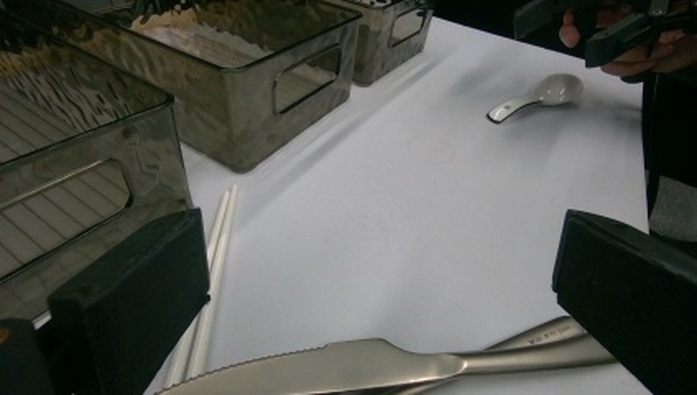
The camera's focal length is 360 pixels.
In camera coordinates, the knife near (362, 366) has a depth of 15 cm.
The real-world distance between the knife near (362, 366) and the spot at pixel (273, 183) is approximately 14 cm.
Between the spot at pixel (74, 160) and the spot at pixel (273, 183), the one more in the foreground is the spot at pixel (74, 160).
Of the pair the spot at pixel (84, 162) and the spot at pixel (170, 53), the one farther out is the spot at pixel (170, 53).
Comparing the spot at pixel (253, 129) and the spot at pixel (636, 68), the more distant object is the spot at pixel (636, 68).
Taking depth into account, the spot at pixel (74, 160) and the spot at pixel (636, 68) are 44 cm apart.
